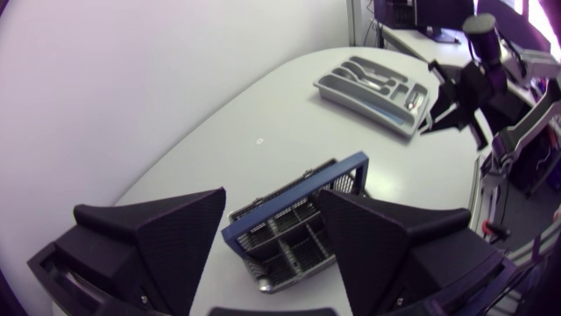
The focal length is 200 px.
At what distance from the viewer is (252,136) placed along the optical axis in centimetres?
61.0

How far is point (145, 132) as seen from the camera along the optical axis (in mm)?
574

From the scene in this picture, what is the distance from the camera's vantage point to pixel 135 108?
1.688 ft

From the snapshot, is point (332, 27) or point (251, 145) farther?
point (332, 27)

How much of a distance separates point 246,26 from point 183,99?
14.76 inches

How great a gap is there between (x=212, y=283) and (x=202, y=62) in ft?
2.187

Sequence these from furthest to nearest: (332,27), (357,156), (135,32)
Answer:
(332,27) > (135,32) > (357,156)

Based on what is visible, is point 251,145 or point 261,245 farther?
point 251,145

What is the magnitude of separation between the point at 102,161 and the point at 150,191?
0.202 metres

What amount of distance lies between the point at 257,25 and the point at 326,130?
1.716ft

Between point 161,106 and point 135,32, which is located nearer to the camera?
point 135,32

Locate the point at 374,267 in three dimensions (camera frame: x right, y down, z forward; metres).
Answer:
(0.039, 0.047, 0.058)

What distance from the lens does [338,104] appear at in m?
0.623

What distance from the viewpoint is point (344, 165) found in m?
0.231

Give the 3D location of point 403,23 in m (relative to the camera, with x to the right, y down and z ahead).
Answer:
(0.914, -0.834, 0.969)

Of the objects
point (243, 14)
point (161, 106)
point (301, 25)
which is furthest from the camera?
point (301, 25)

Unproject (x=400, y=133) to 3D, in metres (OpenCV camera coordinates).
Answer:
(0.367, -0.027, 0.486)

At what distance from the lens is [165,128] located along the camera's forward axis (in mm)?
627

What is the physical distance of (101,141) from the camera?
1.490ft

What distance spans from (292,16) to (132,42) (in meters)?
0.718

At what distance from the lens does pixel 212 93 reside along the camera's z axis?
0.715m

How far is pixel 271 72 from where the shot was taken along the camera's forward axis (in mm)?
859

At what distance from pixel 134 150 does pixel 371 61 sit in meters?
0.939
